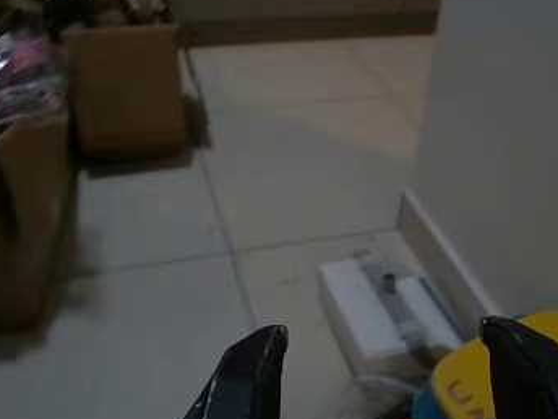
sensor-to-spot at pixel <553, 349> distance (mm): 91
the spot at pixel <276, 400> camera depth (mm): 96
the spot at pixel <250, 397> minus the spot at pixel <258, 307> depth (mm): -1063
